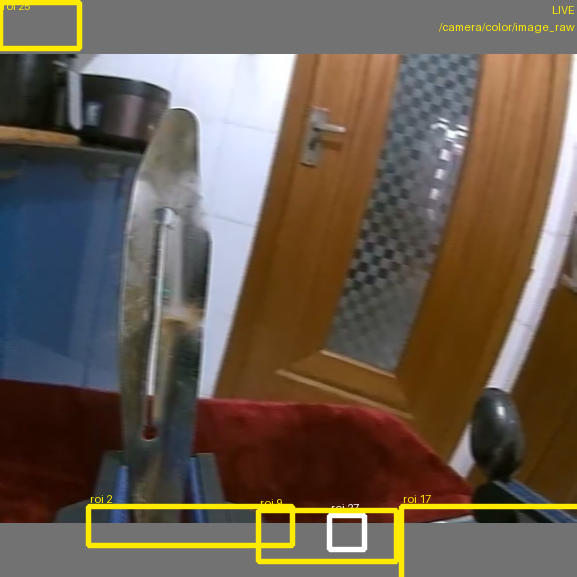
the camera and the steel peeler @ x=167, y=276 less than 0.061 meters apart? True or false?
False
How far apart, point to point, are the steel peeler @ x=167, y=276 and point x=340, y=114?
Roughly 1.41 meters
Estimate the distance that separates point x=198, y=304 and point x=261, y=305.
Roughly 1.43 meters
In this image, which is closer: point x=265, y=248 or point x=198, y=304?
Point x=198, y=304
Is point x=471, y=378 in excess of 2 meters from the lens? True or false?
False
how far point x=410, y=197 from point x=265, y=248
Roughly 0.48 meters
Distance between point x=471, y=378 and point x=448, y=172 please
Roughly 0.65 meters
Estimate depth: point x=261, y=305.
Roughly 1.53 meters
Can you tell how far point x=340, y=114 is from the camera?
Roughly 1.40 meters
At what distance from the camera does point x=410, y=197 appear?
Roughly 1.44 meters
